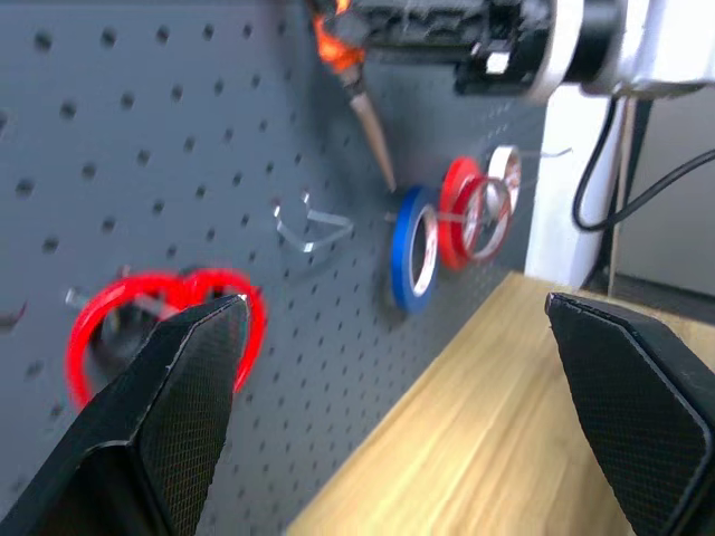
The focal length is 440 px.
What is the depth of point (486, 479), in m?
0.398
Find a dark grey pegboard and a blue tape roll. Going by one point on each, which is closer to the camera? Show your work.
Dark grey pegboard: at (158, 123), depth ≈ 19.4 cm
Blue tape roll: at (410, 293), depth ≈ 37.6 cm
Comparison: 19.4 < 37.6
Answer: dark grey pegboard
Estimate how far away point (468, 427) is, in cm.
44.8
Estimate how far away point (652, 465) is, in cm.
6.7
